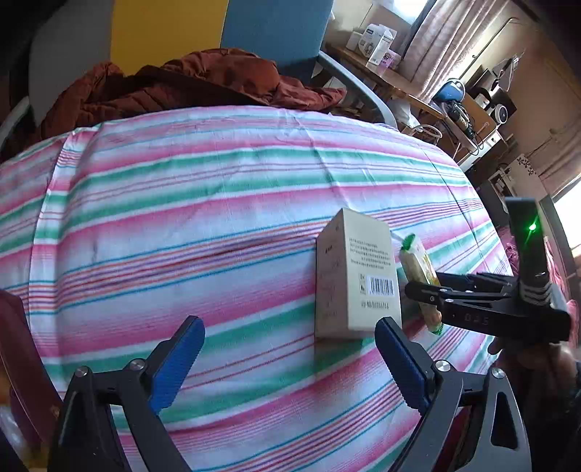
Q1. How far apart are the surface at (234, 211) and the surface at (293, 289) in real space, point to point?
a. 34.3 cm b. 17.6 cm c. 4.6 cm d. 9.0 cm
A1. d

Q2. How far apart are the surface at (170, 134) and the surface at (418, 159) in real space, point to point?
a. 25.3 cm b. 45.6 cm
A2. b

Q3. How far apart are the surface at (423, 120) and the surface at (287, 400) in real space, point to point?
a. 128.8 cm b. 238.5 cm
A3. a

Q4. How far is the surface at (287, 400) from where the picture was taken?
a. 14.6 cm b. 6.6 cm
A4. a

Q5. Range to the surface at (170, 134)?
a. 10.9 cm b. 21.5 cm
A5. b

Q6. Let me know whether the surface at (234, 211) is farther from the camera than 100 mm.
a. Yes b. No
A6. a

